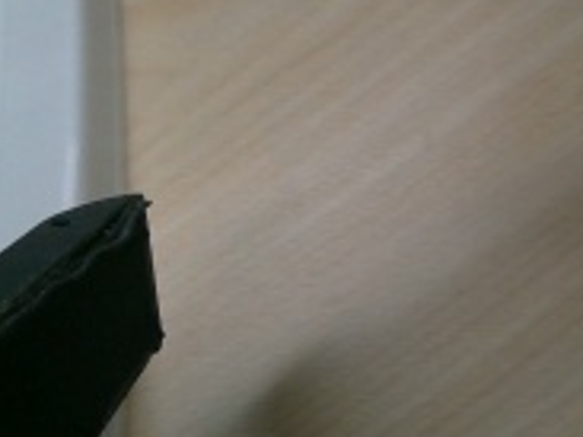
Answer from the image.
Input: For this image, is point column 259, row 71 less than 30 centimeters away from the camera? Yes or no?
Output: yes
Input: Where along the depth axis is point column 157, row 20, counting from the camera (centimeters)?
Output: roughly 15.8 centimeters
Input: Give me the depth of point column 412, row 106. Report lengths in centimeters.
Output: roughly 13.1 centimeters
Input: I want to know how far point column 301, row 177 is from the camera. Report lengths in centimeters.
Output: roughly 13.2 centimeters
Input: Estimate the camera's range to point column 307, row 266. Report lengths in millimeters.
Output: roughly 126 millimeters
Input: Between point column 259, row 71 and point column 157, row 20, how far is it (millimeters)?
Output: roughly 29 millimeters
